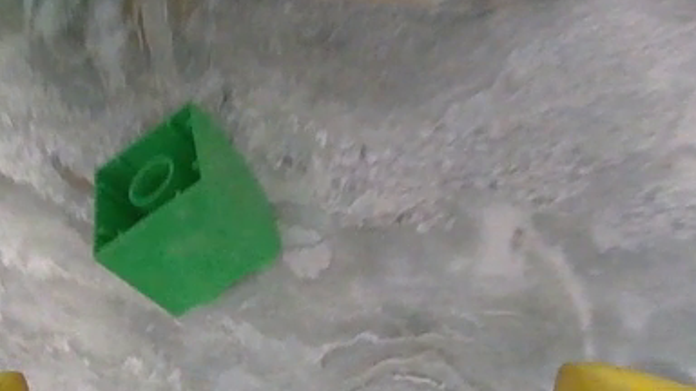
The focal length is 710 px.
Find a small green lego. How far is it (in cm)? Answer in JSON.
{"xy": [183, 212], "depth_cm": 14.9}
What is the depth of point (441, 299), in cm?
16.5
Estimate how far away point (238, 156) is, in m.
0.175
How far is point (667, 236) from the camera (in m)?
0.153
